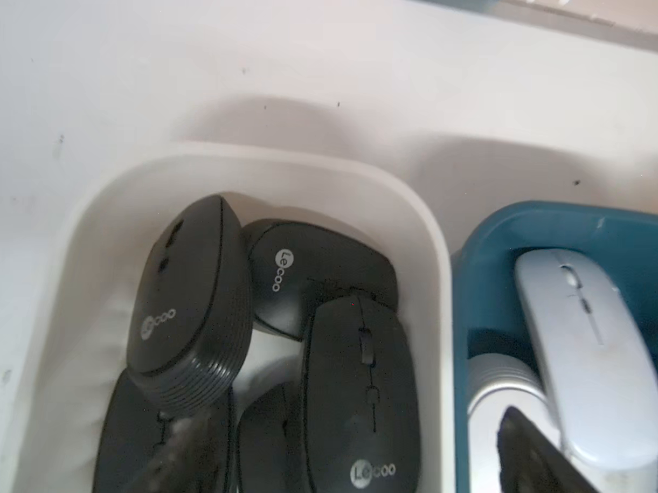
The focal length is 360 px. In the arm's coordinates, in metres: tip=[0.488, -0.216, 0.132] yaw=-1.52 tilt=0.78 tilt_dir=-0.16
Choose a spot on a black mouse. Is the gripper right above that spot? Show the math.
Black mouse: pixel (353, 422)
Going straight down, the gripper lands at: (326, 389)
Gap right in the picture ~ 0.011 m
Gap up in the picture ~ -0.012 m
Picture right, in the arm's axes = (cos(yaw), sin(yaw)) = (cos(-1.52), sin(-1.52)) = (0.051, -0.999)
Picture up, in the arm's axes = (-sin(yaw), cos(yaw)) = (0.999, 0.051)
Move = gap right * picture right + gap up * picture up = 0.011 * (0.051, -0.999) + (-0.012) * (0.999, 0.051) = (-0.011, -0.012) m
New position = tip + move = (0.488, -0.216) + (-0.011, -0.012) = (0.477, -0.228) m
Distance to move = sqrt((-0.011)**2 + (-0.012)**2) = 0.016 m
Lined up (within 0.02 m)? 0.016 < 0.02, so yes
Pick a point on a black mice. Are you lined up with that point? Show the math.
Black mice: pixel (191, 314)
Going straight down, the gripper lands at: (326, 389)
Gap right in the picture ~ -0.056 m
Gap up in the picture ~ 0.029 m
Picture right, in the arm's axes = (cos(yaw), sin(yaw)) = (cos(-1.52), sin(-1.52)) = (0.051, -0.999)
Picture up, in the arm's axes = (-sin(yaw), cos(yaw)) = (0.999, 0.051)
Move = gap right * picture right + gap up * picture up = -0.056 * (0.051, -0.999) + 0.029 * (0.999, 0.051) = (0.026, 0.057) m
New position = tip + move = (0.488, -0.216) + (0.026, 0.057) = (0.514, -0.159) m
Distance to move = sqrt(0.026**2 + 0.057**2) = 0.063 m
Lined up (within 0.02 m)? 0.063 >= 0.02, so no
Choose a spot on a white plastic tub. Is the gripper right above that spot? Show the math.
White plastic tub: pixel (345, 195)
Going straight down, the gripper lands at: (326, 389)
Gap right in the picture ~ 0.009 m
Gap up in the picture ~ 0.086 m
Picture right, in the arm's axes = (cos(yaw), sin(yaw)) = (cos(-1.52), sin(-1.52)) = (0.051, -0.999)
Picture up, in the arm's axes = (-sin(yaw), cos(yaw)) = (0.999, 0.051)
Move = gap right * picture right + gap up * picture up = 0.009 * (0.051, -0.999) + 0.086 * (0.999, 0.051) = (0.086, -0.005) m
New position = tip + move = (0.488, -0.216) + (0.086, -0.005) = (0.574, -0.221) m
Distance to move = sqrt(0.086**2 + (-0.005)**2) = 0.086 m
Lined up (within 0.02 m)? 0.086 >= 0.02, so no
